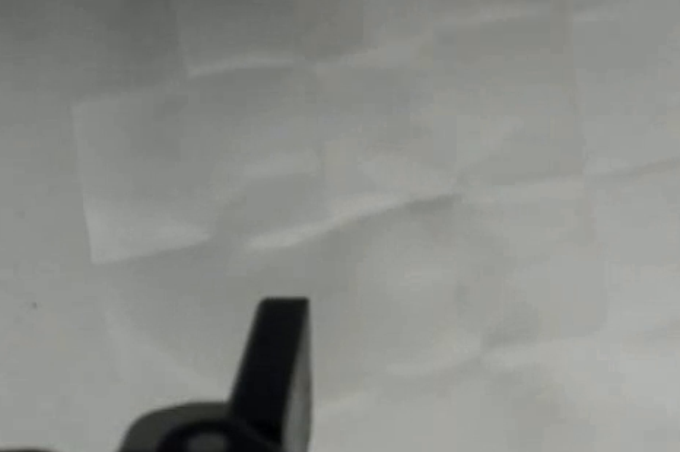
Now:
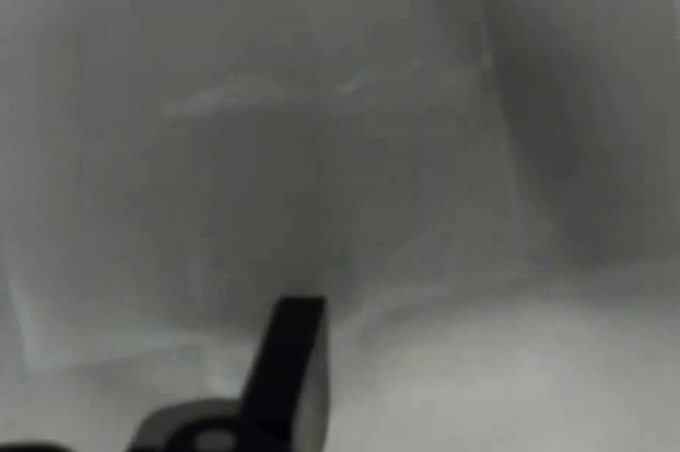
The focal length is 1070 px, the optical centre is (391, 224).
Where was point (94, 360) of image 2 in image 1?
[139, 254]
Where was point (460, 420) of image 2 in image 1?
[407, 300]
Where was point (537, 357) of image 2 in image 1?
[464, 255]
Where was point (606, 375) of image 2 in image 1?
[515, 268]
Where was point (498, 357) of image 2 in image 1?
[435, 255]
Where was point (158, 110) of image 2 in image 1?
[186, 71]
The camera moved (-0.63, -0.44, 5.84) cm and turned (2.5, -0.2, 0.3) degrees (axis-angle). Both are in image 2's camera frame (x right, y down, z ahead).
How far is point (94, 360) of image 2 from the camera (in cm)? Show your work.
In image 1: (139, 254)
Lens distortion: small
With the camera's turn undone = (139, 254) rotated by (-2.5, 0.2, -0.3) degrees = (143, 302)
Parallax in y = 302 − 360 = -58 px
Pixels from centre = 302 − 224 = 78 px
Depth = (focal length × move down − pixels from centre × move ahead) ÷ parallax = (1070 × (-0.44) − 78 × 5.84) ÷ (-58) = (-470.8 − 455.52) ÷ (-58) = -926.32 ÷ (-58) = 16.0 cm
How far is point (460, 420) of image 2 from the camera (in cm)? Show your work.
In image 1: (407, 300)
Lens distortion: small
With the camera's turn undone = (407, 300) rotated by (-2.5, 0.2, -0.3) degrees = (411, 347)
Parallax in y = 347 − 420 = -73 px
Pixels from centre = 347 − 224 = 123 px
Depth = (focal length × move down − pixels from centre × move ahead) ÷ parallax = (1070 × (-0.44) − 123 × 5.84) ÷ (-73) = (-470.8 − 718.32) ÷ (-73) = -1189.12 ÷ (-73) = 16.3 cm
